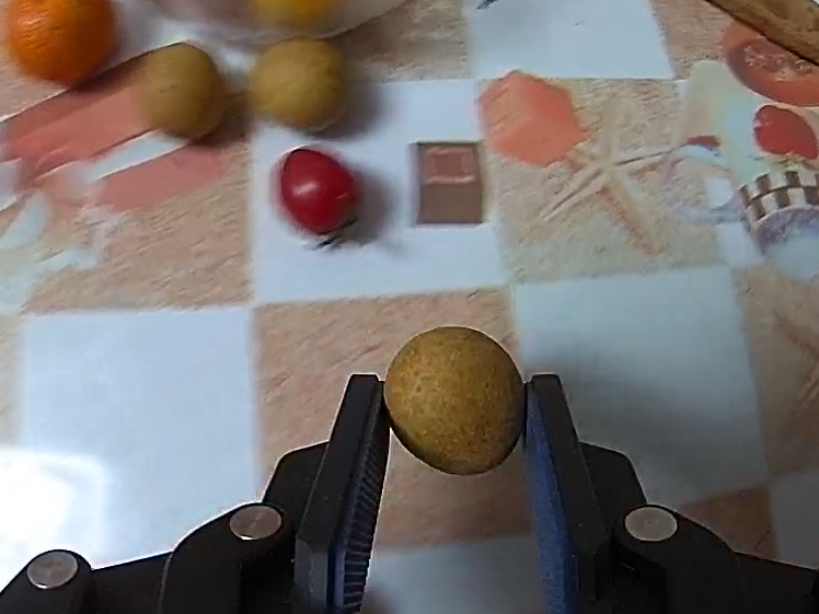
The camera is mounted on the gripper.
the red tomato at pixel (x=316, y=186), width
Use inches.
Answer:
The estimated width of the red tomato at pixel (x=316, y=186) is 0.9 in.
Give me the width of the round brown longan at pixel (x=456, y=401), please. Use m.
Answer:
The round brown longan at pixel (x=456, y=401) is approximately 0.023 m in width.
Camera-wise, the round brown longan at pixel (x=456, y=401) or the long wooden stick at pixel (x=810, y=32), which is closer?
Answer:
Comparing how far the round brown longan at pixel (x=456, y=401) and the long wooden stick at pixel (x=810, y=32) are from the camera, the nearer is the round brown longan.
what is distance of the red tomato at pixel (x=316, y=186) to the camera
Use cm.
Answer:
Relative to the camera, the red tomato at pixel (x=316, y=186) sits at a depth of 15.8 cm.
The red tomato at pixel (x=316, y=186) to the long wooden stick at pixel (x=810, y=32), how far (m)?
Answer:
As the crow flies, the red tomato at pixel (x=316, y=186) to the long wooden stick at pixel (x=810, y=32) is 0.183 m.
